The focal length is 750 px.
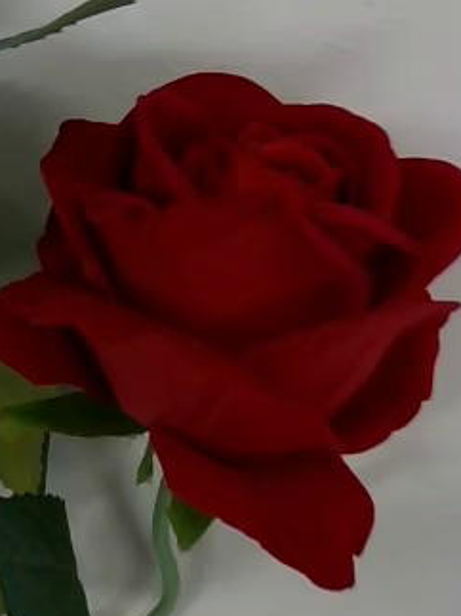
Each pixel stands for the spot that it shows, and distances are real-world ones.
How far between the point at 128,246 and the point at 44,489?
3.59 inches

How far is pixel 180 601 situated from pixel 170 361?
107mm

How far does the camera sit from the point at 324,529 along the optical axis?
0.441 ft

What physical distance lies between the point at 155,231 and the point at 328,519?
0.062 meters

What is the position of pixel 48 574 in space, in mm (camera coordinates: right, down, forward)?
(-41, 60, 162)

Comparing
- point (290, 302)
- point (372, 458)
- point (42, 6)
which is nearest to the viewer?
point (290, 302)

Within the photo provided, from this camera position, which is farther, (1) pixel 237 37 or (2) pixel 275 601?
(2) pixel 275 601

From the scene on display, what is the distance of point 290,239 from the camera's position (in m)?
0.113

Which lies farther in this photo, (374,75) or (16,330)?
(374,75)

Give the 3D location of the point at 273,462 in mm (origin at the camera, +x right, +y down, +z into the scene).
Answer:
(8, 28, 135)

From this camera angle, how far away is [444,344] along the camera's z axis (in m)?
0.180

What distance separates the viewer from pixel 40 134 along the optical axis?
0.170 metres

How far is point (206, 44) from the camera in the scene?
0.165m

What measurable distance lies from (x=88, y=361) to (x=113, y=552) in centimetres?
7.8

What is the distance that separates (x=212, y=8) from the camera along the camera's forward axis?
164mm

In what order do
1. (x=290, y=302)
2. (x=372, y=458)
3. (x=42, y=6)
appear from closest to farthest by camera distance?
(x=290, y=302) < (x=42, y=6) < (x=372, y=458)

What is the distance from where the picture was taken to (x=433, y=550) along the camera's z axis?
0.630 feet

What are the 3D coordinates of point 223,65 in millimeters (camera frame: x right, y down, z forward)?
(-2, -52, 166)

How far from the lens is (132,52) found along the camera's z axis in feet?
0.544

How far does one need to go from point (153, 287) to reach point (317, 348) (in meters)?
0.028

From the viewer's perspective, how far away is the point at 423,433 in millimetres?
185
